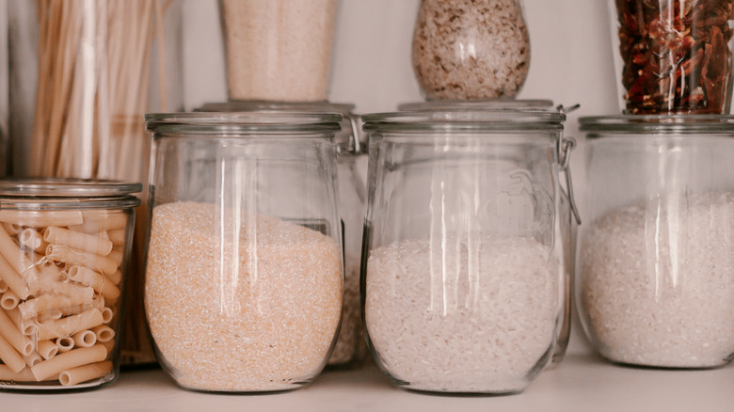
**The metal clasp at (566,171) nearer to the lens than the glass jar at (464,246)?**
no

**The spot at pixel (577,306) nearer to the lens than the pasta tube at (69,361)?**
no

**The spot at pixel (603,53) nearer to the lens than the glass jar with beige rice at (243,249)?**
no

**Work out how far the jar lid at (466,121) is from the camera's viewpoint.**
Close to 0.717 metres.

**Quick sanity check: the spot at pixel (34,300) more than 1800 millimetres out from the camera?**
no

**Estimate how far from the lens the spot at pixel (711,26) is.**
Roughly 0.774 metres from the viewpoint.

